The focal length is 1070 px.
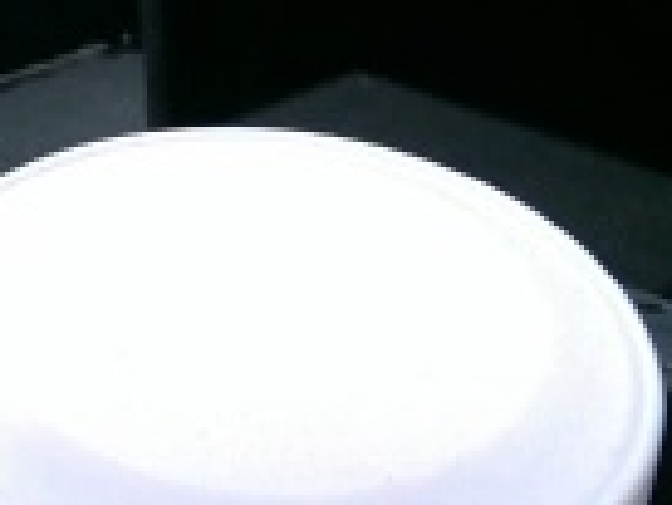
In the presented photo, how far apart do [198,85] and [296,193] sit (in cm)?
158.8

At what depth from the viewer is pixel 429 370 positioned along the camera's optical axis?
6.6cm

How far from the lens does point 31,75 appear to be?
270.6cm

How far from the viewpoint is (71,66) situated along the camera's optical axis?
2790 mm

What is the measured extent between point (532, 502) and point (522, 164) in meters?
0.403

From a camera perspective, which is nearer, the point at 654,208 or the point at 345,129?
the point at 654,208

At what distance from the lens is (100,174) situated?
0.079 meters

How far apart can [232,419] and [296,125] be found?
427 millimetres

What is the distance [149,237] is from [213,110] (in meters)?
1.632

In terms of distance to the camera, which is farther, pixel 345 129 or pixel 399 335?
pixel 345 129

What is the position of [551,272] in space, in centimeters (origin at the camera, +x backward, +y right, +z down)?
(-7.6, 1.4, 0.1)

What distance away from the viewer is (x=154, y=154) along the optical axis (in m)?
0.081

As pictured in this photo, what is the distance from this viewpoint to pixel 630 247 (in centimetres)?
39.7

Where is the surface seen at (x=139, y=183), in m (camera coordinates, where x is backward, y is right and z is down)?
(-0.078, -0.015, -0.005)

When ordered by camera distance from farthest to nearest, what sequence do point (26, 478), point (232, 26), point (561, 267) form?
point (232, 26)
point (561, 267)
point (26, 478)

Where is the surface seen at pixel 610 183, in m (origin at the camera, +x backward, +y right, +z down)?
(-0.439, 0.103, -0.026)

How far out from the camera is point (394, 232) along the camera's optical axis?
0.254ft

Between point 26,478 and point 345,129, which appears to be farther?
point 345,129

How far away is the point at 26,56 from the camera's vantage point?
8.593 feet

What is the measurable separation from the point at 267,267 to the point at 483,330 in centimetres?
1.4

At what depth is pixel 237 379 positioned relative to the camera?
6.3cm

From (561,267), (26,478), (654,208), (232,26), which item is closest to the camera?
(26,478)
